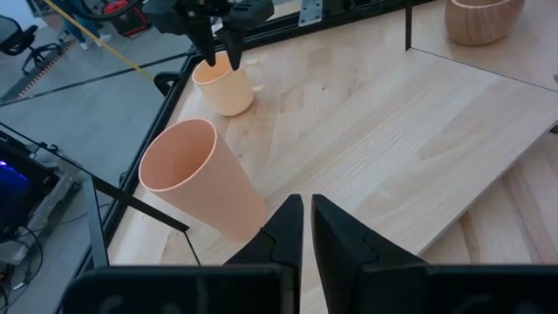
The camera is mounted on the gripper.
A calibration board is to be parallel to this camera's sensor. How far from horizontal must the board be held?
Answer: approximately 43 deg
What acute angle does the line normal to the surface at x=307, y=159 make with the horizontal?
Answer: approximately 90 deg
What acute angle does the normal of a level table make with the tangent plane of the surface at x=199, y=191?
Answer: approximately 1 deg
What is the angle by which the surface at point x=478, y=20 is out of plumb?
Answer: approximately 1 deg
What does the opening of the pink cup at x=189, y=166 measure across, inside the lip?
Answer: approximately 68mm
